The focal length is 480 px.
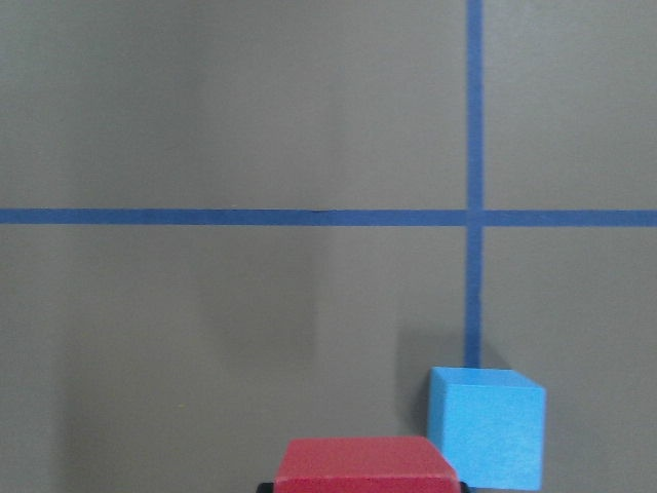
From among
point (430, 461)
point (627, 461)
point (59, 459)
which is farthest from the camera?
point (59, 459)

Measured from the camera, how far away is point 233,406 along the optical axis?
0.965ft

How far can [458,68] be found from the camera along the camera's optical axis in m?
0.30

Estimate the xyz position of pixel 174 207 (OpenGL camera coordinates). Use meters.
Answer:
(-0.099, 0.026, -0.304)

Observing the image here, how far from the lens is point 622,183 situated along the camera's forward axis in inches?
11.27

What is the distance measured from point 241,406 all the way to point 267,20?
0.806 ft

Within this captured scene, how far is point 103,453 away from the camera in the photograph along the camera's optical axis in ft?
0.98

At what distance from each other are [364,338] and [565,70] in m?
0.21

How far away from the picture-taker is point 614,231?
28.5 cm

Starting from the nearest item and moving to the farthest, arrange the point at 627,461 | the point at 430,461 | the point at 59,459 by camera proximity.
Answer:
the point at 430,461 → the point at 627,461 → the point at 59,459

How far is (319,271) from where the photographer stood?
0.30 meters

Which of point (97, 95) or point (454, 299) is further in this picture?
point (97, 95)

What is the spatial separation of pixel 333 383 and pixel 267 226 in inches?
4.14

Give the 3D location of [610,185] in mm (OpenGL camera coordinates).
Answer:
(170, 38, -287)

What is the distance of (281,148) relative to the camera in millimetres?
302

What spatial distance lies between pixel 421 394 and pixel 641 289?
0.14m

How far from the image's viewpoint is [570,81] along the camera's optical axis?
292 mm

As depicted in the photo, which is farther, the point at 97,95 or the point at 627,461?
the point at 97,95

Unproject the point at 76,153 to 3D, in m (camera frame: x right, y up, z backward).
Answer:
(-0.165, 0.062, -0.311)

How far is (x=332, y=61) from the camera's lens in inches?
11.93

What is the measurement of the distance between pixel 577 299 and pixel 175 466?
0.27 meters

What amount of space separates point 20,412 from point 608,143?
404mm

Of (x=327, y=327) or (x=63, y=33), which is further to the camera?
(x=63, y=33)
